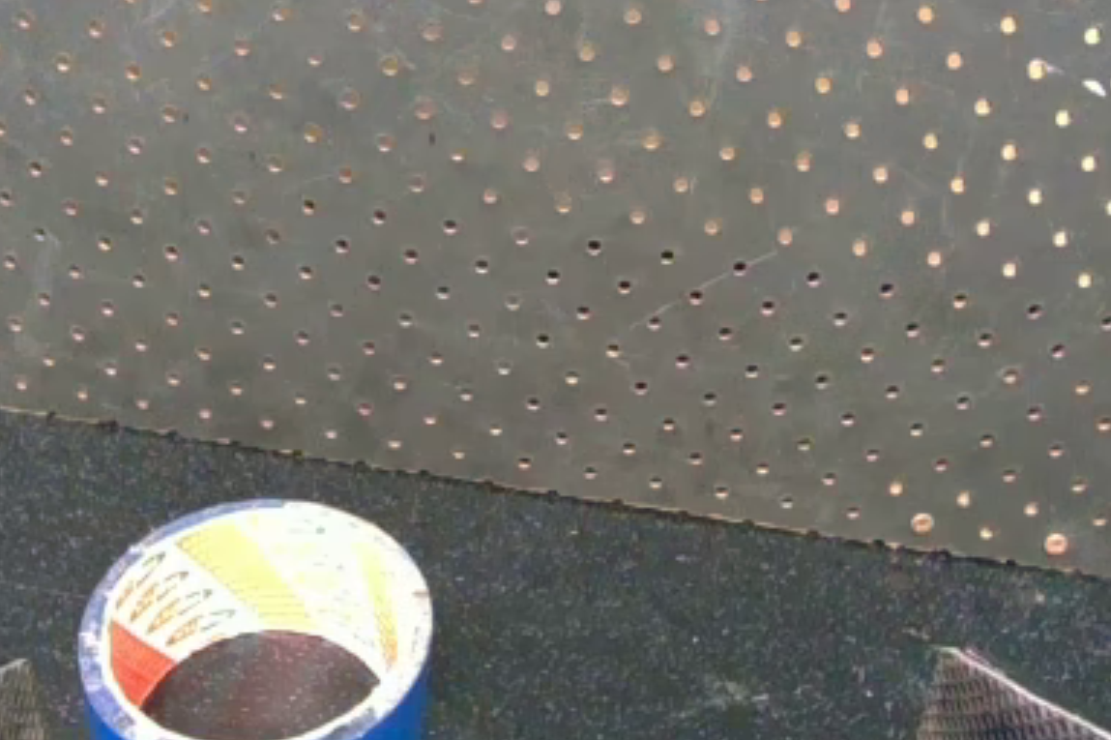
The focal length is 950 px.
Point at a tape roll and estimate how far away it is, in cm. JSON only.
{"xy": [262, 610], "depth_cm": 29.7}
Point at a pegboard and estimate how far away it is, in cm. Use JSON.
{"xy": [816, 192], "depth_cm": 31.9}
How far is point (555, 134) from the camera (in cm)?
32.1
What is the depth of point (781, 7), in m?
0.30
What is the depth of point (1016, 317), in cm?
32.8
